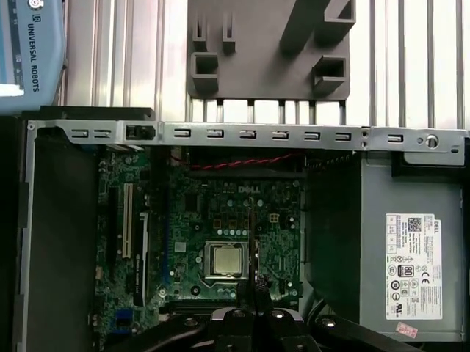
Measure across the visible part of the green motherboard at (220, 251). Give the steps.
Real span ≈ 24.3 cm
Endpoints: (97, 250), (300, 253)
Apparent span = √((300 - 97)² + (253 - 250)²) = 203 px
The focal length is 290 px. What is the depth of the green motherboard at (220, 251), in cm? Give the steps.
Distance from the camera = focal length × real span / apparent span = 290 × 24.3 / 203 = 34.7 cm
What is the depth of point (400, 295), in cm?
21.2
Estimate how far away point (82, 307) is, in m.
0.310
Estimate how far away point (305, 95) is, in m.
0.370
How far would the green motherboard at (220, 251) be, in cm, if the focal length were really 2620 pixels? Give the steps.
Distance from the camera = focal length × real span / apparent span = 2620 × 24.3 / 203 = 313.6 cm
